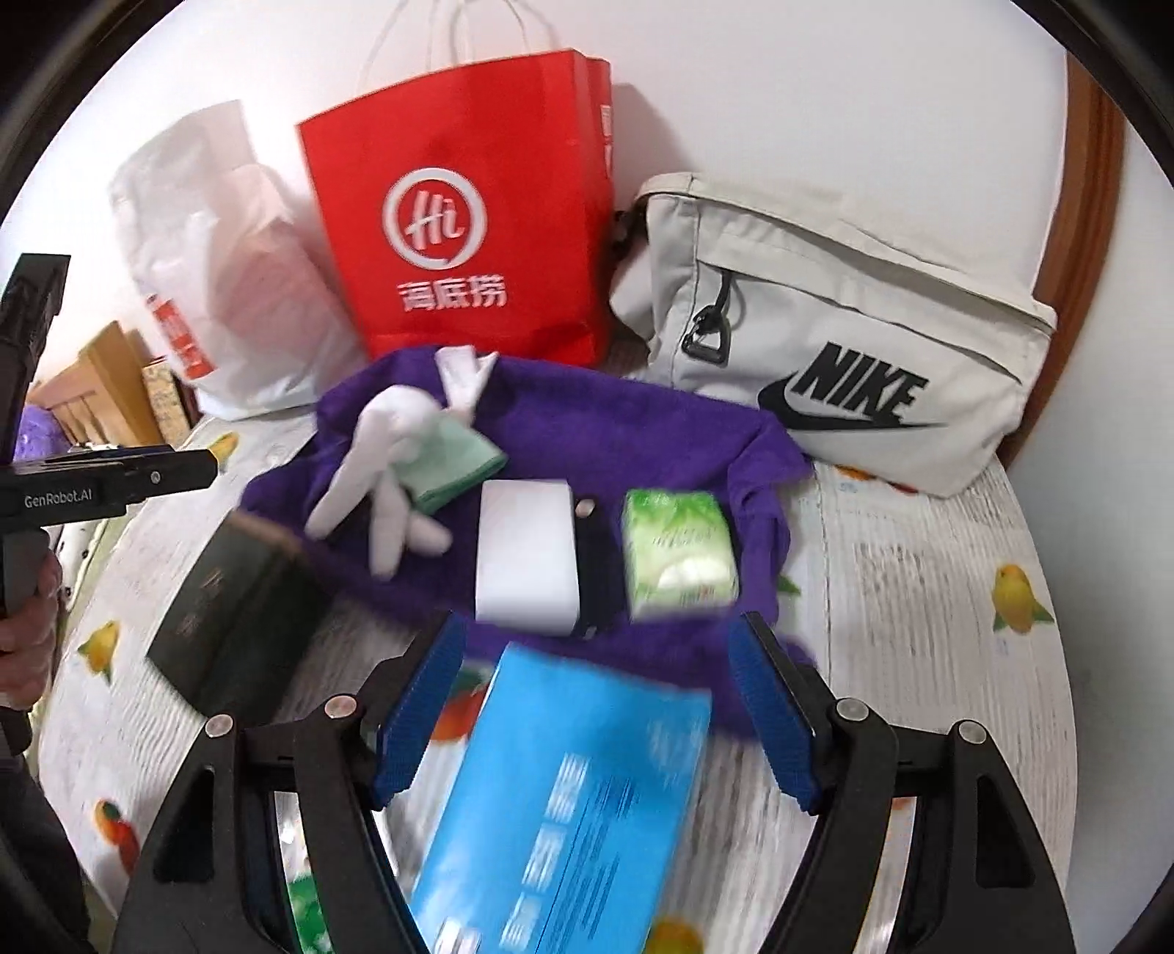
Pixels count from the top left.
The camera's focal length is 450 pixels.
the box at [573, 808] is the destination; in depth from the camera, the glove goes closer
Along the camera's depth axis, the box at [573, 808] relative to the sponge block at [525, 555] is closer.
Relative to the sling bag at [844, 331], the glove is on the left in the image.
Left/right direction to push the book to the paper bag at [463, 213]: right.
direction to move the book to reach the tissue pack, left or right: right
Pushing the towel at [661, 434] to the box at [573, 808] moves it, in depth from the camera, closer
